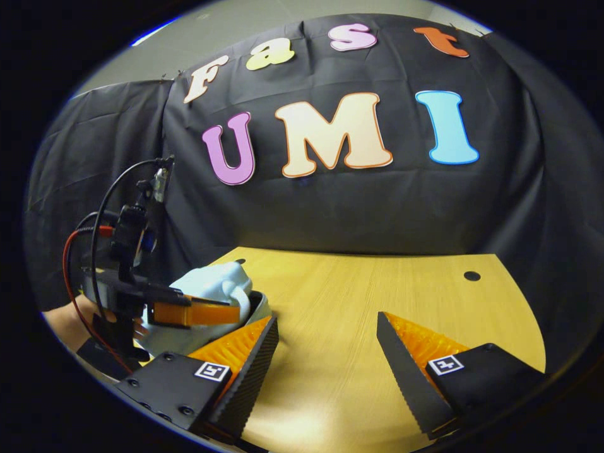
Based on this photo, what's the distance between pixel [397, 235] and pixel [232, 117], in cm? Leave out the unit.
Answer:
82
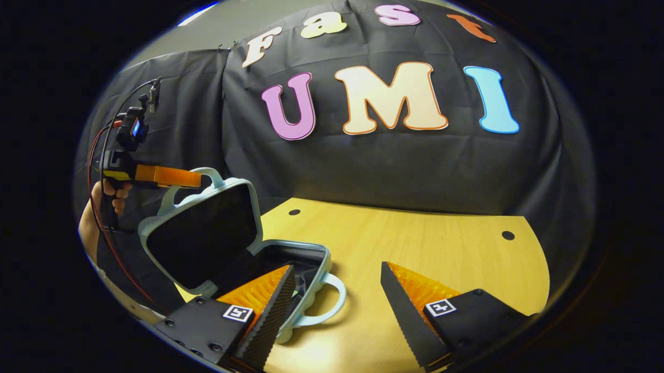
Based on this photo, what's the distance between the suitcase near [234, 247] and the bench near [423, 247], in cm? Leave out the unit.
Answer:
49
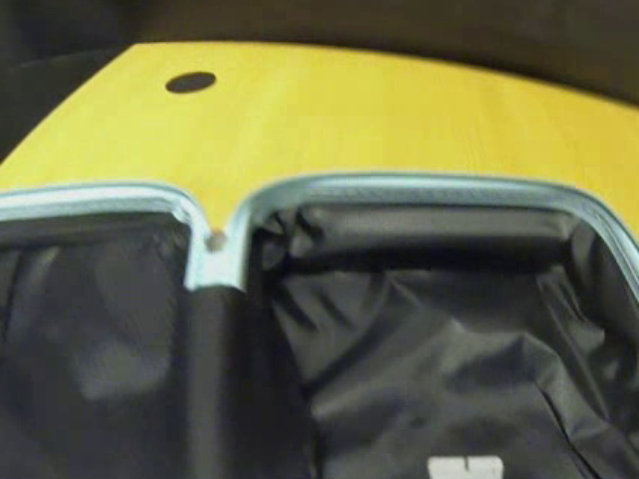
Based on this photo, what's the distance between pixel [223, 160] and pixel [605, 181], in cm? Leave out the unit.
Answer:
34
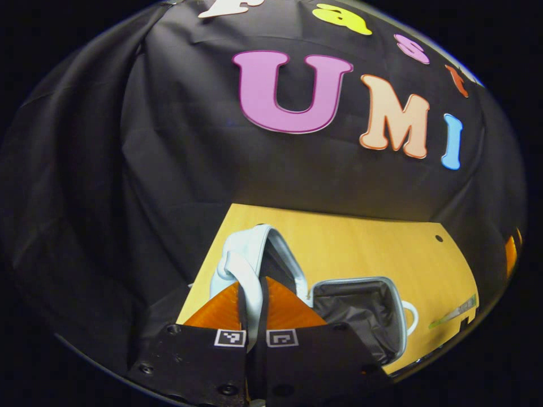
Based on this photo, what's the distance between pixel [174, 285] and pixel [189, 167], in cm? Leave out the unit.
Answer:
73
